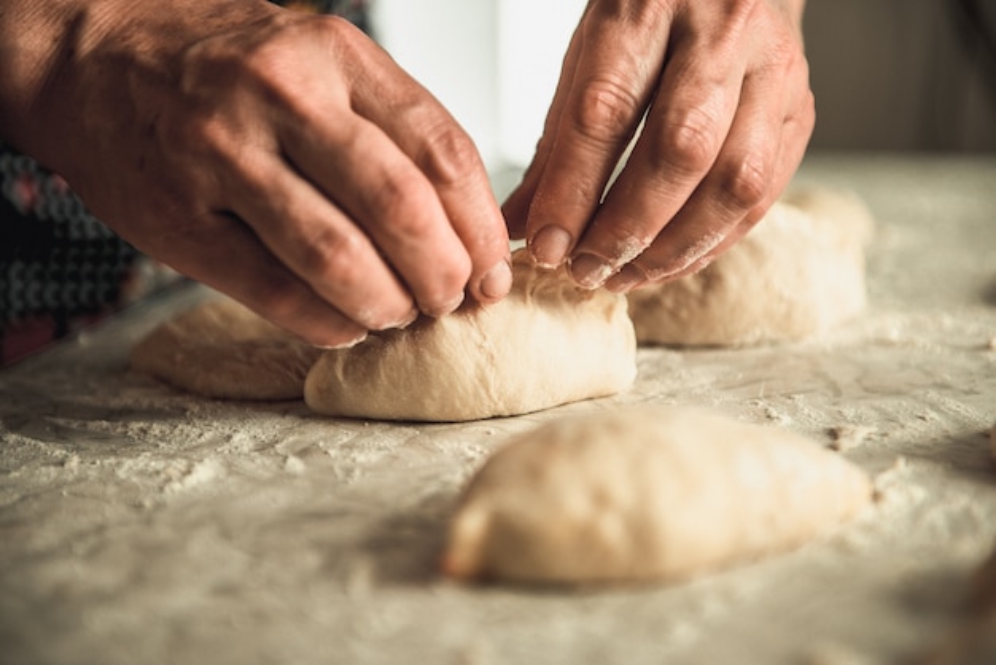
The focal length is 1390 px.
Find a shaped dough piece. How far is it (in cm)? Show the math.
Location: (645, 500)
Endpoints: (454, 519), (864, 474)
Size in pixels = √((864 - 454)² + (519 - 474)²) = 412 px
Actual size ≈ 10.5 cm
Depth = focal length × actual size / size in pixels = 1390 × 10.5 / 412 = 35.4 cm
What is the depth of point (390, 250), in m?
0.400
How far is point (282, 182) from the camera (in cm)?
39.0
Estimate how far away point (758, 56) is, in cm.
45.8
